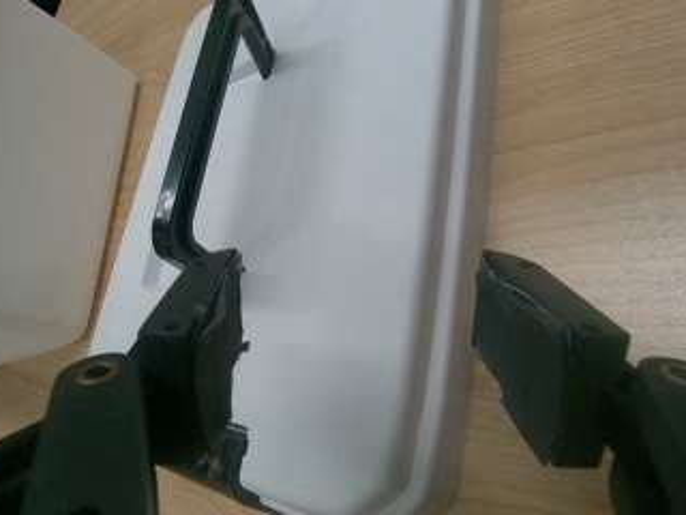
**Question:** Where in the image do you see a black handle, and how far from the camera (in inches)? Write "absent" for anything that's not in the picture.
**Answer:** (187, 183), 5.7 inches

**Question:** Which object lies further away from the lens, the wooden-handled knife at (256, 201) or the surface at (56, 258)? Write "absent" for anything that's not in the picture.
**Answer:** absent

